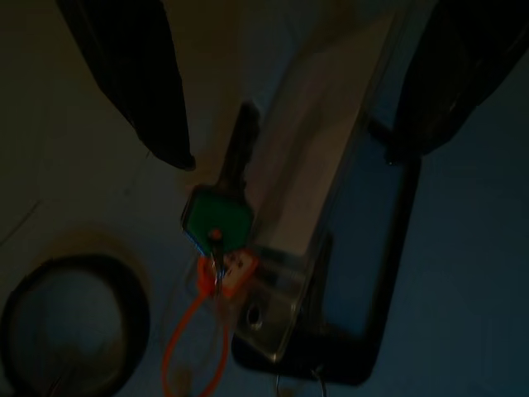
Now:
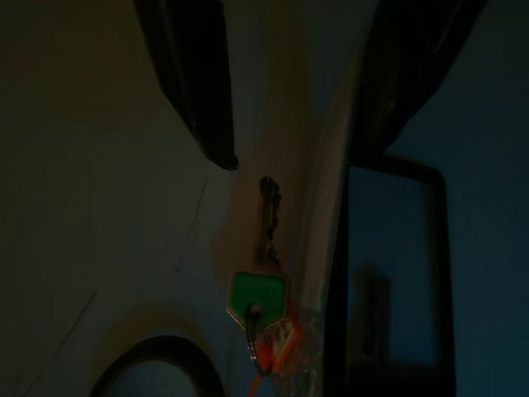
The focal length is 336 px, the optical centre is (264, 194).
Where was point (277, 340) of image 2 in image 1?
moved
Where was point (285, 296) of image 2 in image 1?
on the gripper
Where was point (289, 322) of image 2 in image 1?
on the gripper
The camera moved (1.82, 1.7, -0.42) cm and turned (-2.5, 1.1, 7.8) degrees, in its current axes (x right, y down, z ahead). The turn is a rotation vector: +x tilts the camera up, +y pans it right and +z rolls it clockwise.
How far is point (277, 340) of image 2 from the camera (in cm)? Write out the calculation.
In image 1: it moved, so can't triangulate
Depth ≈ 9.4 cm
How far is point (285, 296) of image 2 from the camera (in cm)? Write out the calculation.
In image 1: it moves with the camera, so can't triangulate
Depth ≈ 8.8 cm
